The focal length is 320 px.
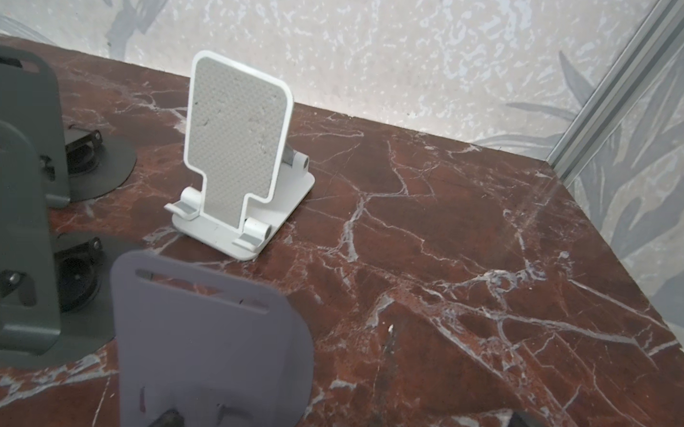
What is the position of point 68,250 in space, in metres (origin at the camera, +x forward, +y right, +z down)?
(0.175, -0.149, 0.020)

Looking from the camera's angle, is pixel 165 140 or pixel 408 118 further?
pixel 408 118

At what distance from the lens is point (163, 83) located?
1.205 ft

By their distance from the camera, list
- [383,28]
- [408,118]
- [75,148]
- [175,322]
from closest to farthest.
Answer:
[175,322]
[75,148]
[383,28]
[408,118]

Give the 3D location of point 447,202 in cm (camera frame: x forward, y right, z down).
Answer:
(32.3, 10.4, -0.9)

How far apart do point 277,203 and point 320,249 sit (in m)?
0.049

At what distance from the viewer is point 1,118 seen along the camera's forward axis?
0.195 meters

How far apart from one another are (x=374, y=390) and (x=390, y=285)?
0.240 feet

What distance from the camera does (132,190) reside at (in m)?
0.243

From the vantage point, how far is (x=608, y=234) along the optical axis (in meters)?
0.400

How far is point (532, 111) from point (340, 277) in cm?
38.2

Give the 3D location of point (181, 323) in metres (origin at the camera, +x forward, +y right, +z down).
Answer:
(0.105, -0.053, 0.035)

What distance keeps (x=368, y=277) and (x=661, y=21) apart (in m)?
0.423

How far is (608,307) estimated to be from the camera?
0.866ft

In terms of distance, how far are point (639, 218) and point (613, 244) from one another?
0.039 m

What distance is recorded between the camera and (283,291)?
207 mm

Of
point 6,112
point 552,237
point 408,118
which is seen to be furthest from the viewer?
point 408,118

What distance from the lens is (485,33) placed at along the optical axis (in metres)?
0.397

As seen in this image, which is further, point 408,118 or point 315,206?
point 408,118

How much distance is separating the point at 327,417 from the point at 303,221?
0.137 m

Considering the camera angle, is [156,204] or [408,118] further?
[408,118]

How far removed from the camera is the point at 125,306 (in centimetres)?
10.3

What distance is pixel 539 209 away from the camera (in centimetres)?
35.1
